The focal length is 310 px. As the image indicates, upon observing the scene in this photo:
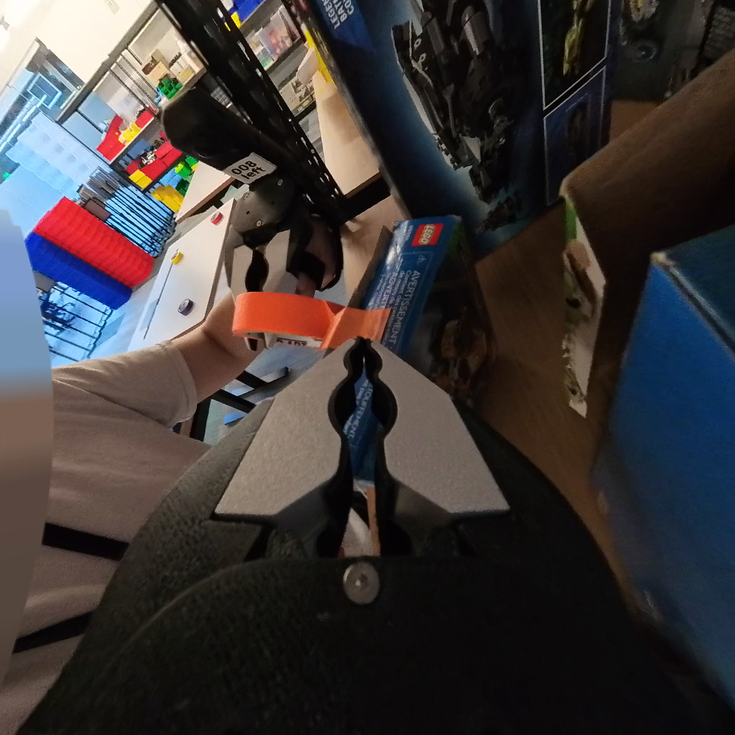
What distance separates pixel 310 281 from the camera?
0.29 m

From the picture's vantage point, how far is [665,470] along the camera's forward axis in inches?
2.75

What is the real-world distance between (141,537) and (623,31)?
1.680 ft

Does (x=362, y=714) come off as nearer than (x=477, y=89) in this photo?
Yes

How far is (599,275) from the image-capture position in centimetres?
10.9

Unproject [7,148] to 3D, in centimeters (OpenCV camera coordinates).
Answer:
(-537.0, -327.2, 460.4)

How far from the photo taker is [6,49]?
3.79m

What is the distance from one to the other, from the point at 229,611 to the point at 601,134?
409 mm

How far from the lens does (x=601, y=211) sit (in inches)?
4.41

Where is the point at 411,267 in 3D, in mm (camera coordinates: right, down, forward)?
(24, -55, 171)

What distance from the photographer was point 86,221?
4504 mm

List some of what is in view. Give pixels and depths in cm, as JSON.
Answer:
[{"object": "brown carton", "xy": [651, 153], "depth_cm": 10.6}, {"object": "tape", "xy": [358, 318], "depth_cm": 17.1}]

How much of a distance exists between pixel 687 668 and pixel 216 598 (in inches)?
6.86

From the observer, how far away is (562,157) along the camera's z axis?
0.28 m

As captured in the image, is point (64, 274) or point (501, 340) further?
point (64, 274)

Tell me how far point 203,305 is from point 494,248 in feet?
5.63

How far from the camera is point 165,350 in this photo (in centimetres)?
44.3

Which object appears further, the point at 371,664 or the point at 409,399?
the point at 409,399
